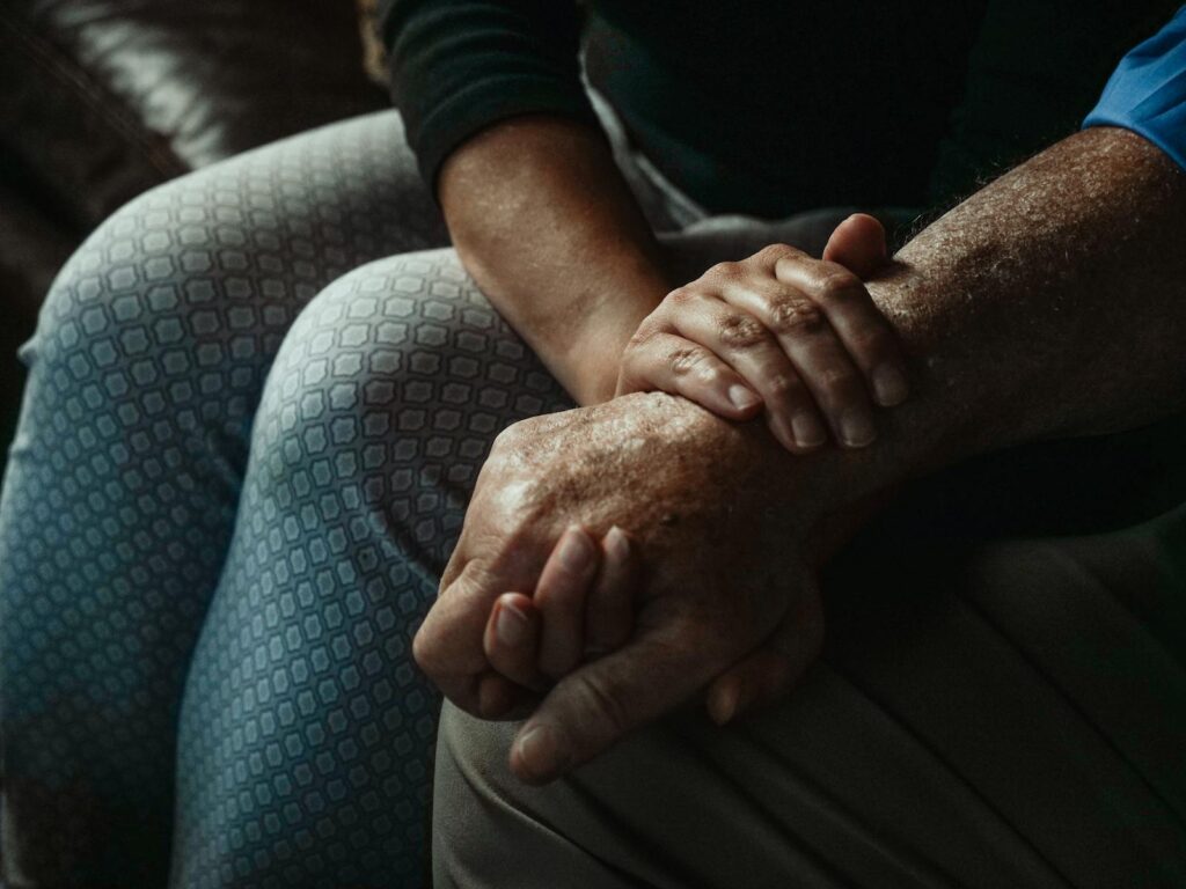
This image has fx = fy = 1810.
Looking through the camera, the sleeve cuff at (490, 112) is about 776 millimetres away.
